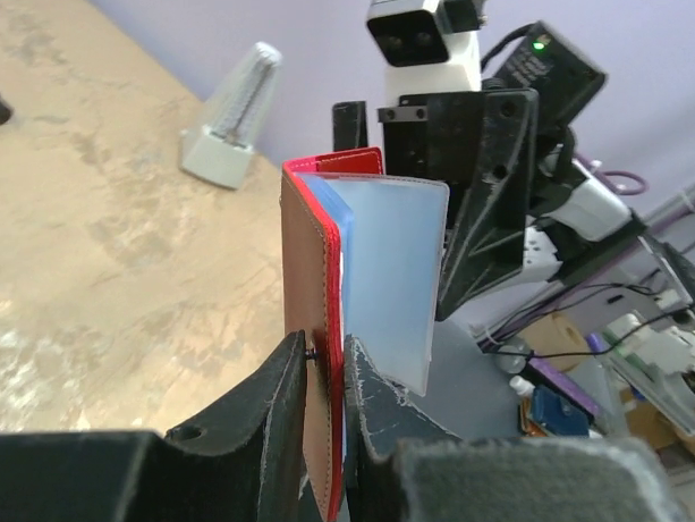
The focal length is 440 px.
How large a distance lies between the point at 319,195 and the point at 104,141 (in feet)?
1.835

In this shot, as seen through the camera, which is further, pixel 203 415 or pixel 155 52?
pixel 155 52

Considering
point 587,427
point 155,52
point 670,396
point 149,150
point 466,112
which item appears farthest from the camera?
point 670,396

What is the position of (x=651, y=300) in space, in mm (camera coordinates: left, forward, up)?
(-533, 765, -69)

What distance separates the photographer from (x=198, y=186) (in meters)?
0.654

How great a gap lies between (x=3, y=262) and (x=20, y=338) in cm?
8.3

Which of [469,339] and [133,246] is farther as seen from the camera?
[469,339]

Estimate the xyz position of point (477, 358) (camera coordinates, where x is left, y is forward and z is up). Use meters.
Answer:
(-0.245, 0.827, -0.182)

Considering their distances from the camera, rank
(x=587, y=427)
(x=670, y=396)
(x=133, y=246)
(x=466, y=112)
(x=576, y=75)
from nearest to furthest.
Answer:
(x=466, y=112)
(x=576, y=75)
(x=133, y=246)
(x=587, y=427)
(x=670, y=396)

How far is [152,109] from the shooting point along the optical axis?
0.699 metres

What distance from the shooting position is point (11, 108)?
1.653 feet

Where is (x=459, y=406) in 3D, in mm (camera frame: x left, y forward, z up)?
(-180, 701, -233)

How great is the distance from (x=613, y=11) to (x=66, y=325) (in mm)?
754

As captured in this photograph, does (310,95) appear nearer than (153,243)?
No

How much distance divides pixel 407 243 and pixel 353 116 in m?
0.135

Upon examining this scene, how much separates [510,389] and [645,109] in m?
0.515

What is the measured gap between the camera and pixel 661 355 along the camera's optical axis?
4.337ft

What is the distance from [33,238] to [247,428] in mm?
485

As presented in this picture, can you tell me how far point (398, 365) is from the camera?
187 mm

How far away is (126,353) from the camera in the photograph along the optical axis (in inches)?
17.04

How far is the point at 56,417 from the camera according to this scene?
363 mm

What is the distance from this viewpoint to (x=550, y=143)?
1.081ft

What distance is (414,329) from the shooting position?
0.185m
